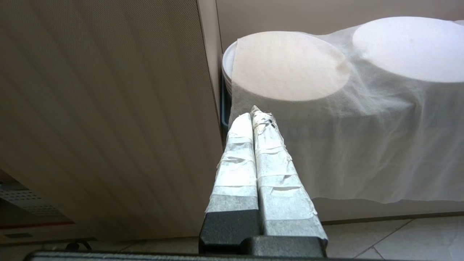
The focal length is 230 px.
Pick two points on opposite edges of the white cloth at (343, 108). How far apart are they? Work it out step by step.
Physical size ≈ 39.2 cm
Edges: (343, 29), (343, 199)
Apparent size = 199 - 29 = 170 px
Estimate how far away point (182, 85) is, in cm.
30.2
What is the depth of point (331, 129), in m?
0.389
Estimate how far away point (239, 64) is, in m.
0.434
